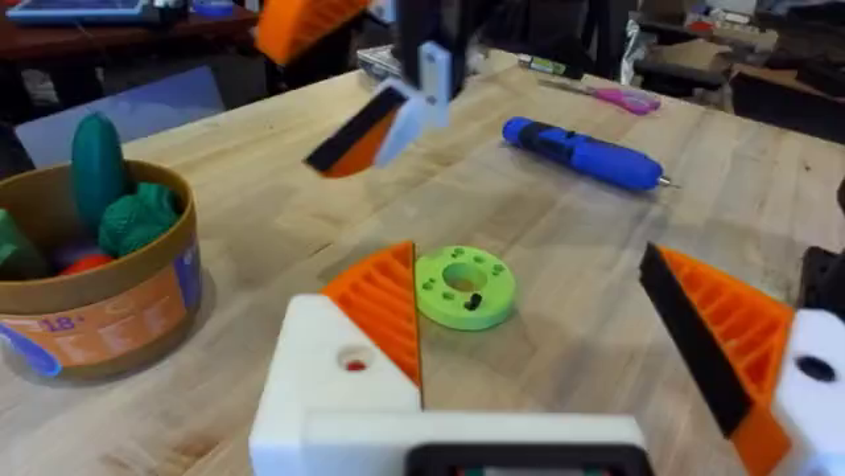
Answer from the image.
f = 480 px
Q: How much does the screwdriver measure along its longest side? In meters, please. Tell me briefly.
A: Tip to tip, the screwdriver measures about 0.225 m.
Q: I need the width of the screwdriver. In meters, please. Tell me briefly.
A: The real width of the screwdriver is roughly 0.041 m.
